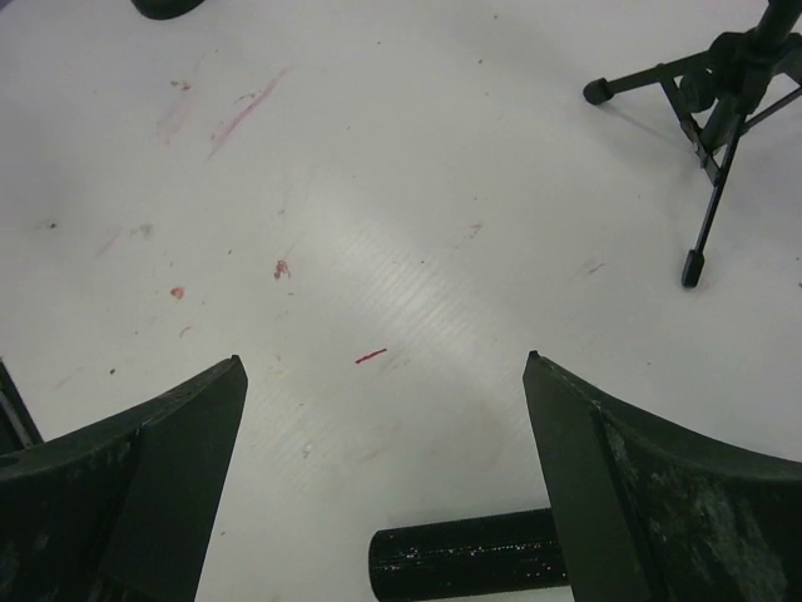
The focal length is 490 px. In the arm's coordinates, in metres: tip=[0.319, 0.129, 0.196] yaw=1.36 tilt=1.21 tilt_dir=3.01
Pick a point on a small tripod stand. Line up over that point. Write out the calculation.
Small tripod stand: pixel (731, 74)
Going straight down, the gripper lands at: (459, 423)
Gap right in the image ≈ 0.158 m
Gap up in the image ≈ 0.157 m
Image right, in the arm's axes = (cos(yaw), sin(yaw)) = (cos(1.36), sin(1.36)) = (0.209, 0.978)
Image up, in the arm's axes = (-sin(yaw), cos(yaw)) = (-0.978, 0.209)
Move = gap right × image right + gap up × image up = 0.158 × (0.209, 0.978) + 0.157 × (-0.978, 0.209) = (-0.121, 0.187) m
Goal = tip + move = (0.319, 0.129) + (-0.121, 0.187) = (0.198, 0.316) m
Length of the move = √((-0.121)² + 0.187²) = 0.223 m
Lined up to begin with (within 0.02 m)? 0.223 ≥ 0.02, so no
